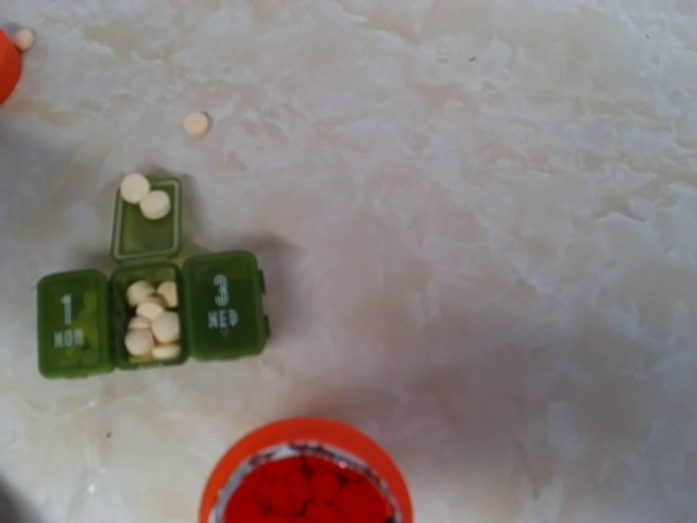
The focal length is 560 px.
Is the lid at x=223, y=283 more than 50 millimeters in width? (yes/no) No
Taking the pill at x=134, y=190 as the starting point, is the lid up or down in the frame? Down
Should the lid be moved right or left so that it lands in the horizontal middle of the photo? Right
